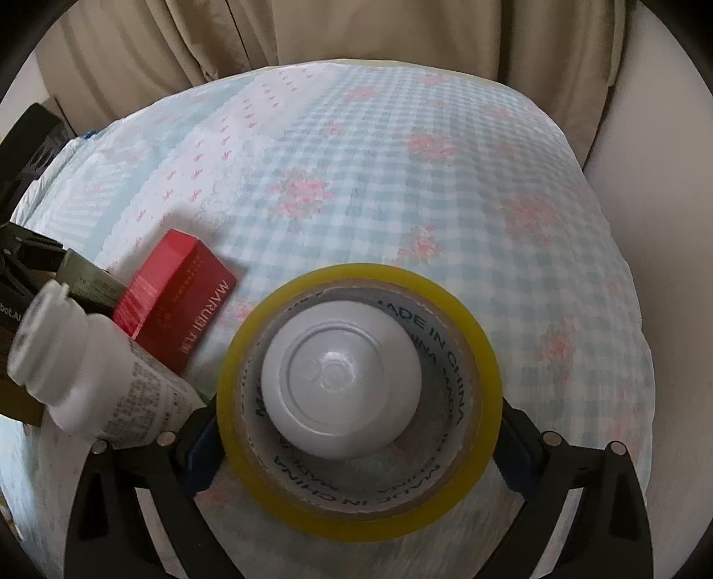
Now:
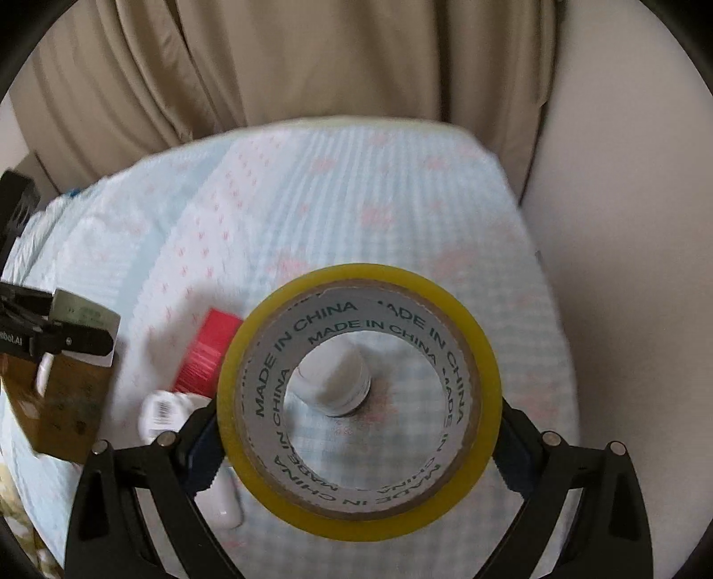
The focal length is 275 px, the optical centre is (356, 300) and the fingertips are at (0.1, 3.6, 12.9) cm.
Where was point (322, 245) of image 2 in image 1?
[352, 166]
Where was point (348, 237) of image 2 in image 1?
[389, 162]
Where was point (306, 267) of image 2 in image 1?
[325, 188]
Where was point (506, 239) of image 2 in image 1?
[588, 204]
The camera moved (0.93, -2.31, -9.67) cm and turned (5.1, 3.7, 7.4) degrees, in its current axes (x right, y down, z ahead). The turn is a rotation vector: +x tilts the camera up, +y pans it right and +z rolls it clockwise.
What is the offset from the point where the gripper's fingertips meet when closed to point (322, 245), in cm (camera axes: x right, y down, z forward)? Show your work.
Match in image 1: (352, 166)
Lens distortion: too large to triangulate
Depth ~ 30.1 cm
Right of the camera = (x - centre x) * depth / focal length = (322 - 356) * 30.1 / 275 = -3.7 cm
Down from the camera = (y - centre y) * depth / focal length = (245 - 300) * 30.1 / 275 = -6.0 cm
Offset = (right, down, depth) - fingertips = (-3.7, -6.0, 30.1) - (0.1, 3.6, 12.9) = (-3.8, -9.6, 17.2) cm
Is that point where the fingertips would close? no
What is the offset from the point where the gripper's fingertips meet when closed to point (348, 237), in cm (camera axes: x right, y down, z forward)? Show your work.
Match in image 1: (389, 162)
Lens distortion: too large to triangulate
Depth ~ 30.5 cm
Right of the camera = (x - centre x) * depth / focal length = (348 - 356) * 30.5 / 275 = -0.9 cm
Down from the camera = (y - centre y) * depth / focal length = (237 - 300) * 30.5 / 275 = -7.0 cm
Offset = (right, down, depth) - fingertips = (-0.9, -7.0, 30.5) - (0.1, 3.6, 12.9) = (-1.0, -10.6, 17.6) cm
Is that point where the fingertips would close? no
